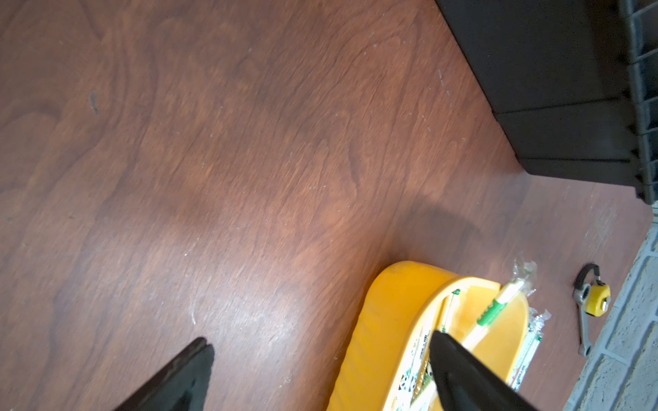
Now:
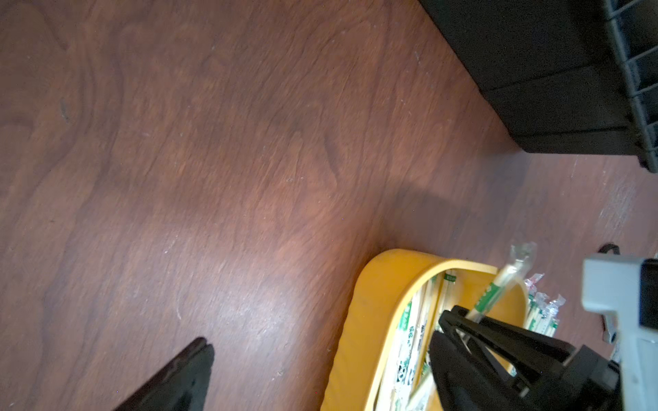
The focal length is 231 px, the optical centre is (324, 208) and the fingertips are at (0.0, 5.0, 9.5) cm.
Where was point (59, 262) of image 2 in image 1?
[74, 261]
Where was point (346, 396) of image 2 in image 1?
[356, 403]
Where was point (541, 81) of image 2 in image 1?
[553, 110]
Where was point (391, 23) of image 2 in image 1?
[419, 40]
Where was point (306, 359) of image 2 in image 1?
[313, 366]
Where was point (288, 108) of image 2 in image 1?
[317, 116]
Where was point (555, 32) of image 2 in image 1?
[576, 67]
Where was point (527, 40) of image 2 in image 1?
[546, 70]
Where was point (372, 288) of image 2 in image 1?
[385, 299]
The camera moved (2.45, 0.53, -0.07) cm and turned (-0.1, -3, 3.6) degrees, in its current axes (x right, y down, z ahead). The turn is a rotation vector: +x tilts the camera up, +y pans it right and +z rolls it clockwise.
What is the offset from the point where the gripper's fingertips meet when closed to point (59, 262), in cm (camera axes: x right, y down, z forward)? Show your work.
Match in image 1: (74, 261)
Lens distortion: small
Corrected for the turn = (74, 261) rotated by (0.1, 3, -3.6) degrees = (102, 272)
Shift in x = 102 − 59 = 43 px
Pixels from centre = 102 − 324 = -222 px
Depth = (focal length × move right − pixels from centre × move ahead) ÷ shift = (231 × 2.45 − (-222) × (-0.07)) ÷ 43 = (565.95 − 15.54) ÷ 43 = 550.41 ÷ 43 = 12.8 cm
Right of the camera ≈ -14.8 cm
Down from the camera ≈ 2.8 cm
From the fingertips = (right, down, depth) − fingertips = (-14.8, 2.8, 12.8) − (0.0, 5.0, 9.5) = (-14.8, -2.2, 3.3) cm
Would closing now pinch that exact spot? no
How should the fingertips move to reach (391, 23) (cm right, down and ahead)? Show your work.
Match in image 1: (419, 40)
Lens distortion: small
Corrected for the turn = (419, 40) rotated by (0.1, 3, -3.6) degrees = (422, 29)
Shift in x = 422 − 391 = 31 px
Pixels from centre = 422 − 324 = 98 px
Depth = (focal length × move right − pixels from centre × move ahead) ÷ shift = (231 × 2.45 − 98 × (-0.07)) ÷ 31 = (565.95 − (-6.86)) ÷ 31 = 572.81 ÷ 31 = 18.5 cm
Right of the camera ≈ 5.4 cm
Down from the camera ≈ -14.0 cm
From the fingertips = (right, down, depth) − fingertips = (5.4, -14.0, 18.5) − (0.0, 5.0, 9.5) = (5.4, -19.0, 9.0) cm
Would closing now pinch that exact spot? no
